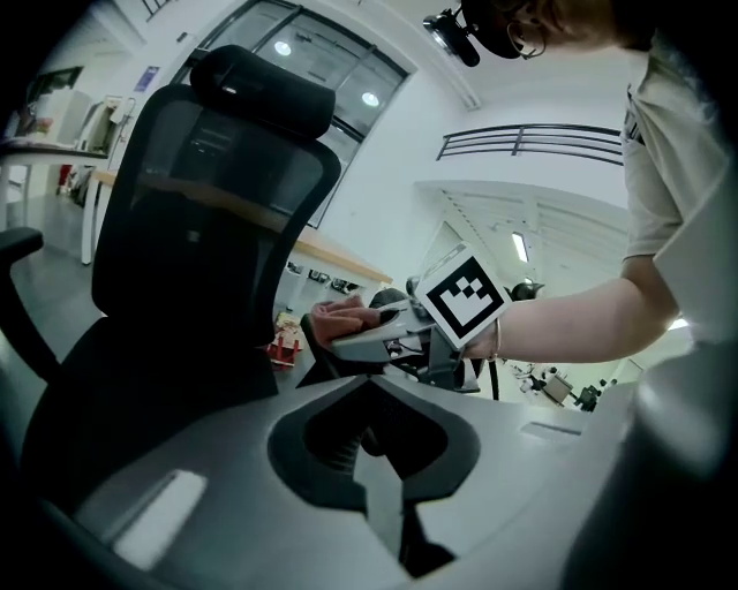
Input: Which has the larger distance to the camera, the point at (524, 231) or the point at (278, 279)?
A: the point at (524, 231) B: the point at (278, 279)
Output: A
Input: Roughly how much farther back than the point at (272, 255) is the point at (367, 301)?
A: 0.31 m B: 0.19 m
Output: A
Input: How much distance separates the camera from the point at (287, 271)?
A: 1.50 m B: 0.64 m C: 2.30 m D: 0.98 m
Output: C
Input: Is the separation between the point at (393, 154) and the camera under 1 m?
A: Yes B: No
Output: B
